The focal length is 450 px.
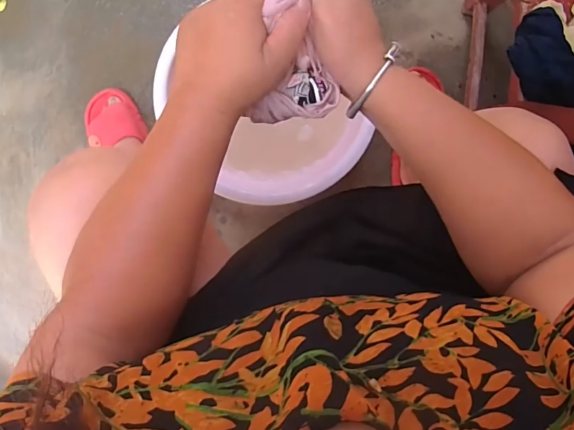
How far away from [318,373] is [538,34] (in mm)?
481

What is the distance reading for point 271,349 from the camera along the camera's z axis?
244mm

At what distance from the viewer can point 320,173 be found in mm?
722

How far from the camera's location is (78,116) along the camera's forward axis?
2.474 feet

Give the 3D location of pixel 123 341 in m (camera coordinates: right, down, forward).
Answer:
(-0.102, 0.081, 0.258)

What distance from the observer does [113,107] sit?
0.725 metres

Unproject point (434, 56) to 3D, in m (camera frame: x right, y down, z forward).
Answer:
(0.294, -0.308, 0.801)

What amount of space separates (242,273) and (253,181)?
283 millimetres

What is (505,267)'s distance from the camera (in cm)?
29.9

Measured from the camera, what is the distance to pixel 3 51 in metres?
0.730

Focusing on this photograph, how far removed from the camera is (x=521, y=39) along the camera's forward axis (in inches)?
18.95

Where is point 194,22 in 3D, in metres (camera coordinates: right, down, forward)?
(-0.067, -0.142, 0.301)

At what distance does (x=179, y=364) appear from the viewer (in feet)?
0.789

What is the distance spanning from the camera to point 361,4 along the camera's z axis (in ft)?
1.015

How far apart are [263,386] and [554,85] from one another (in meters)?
0.475
